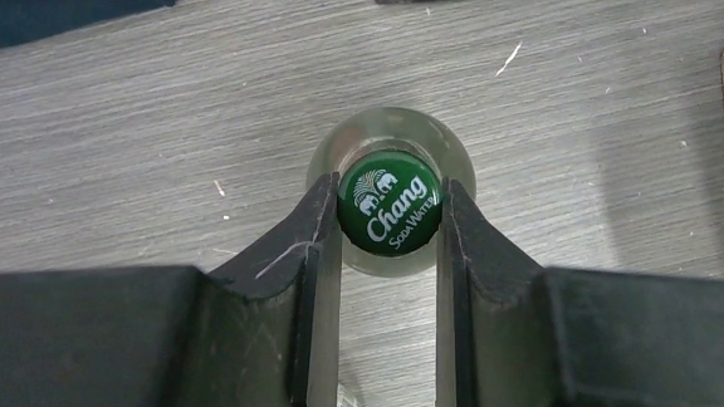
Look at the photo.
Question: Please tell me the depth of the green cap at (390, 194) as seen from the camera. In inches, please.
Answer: 4.8 inches from the camera.

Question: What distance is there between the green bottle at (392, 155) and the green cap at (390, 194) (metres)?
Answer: Best guess: 0.010 metres.

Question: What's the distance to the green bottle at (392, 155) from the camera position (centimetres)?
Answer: Depth: 12.2 centimetres.

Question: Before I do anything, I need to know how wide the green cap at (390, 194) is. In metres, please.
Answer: About 0.025 metres across.

